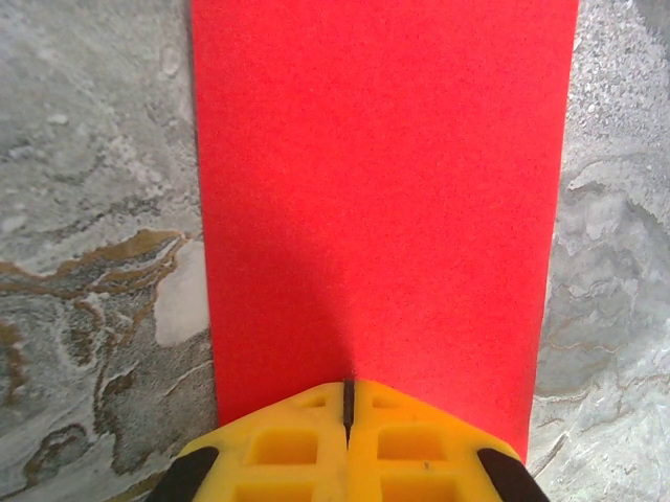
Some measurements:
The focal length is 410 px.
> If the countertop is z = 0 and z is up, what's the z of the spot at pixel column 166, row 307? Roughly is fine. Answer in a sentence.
Its height is 0cm.
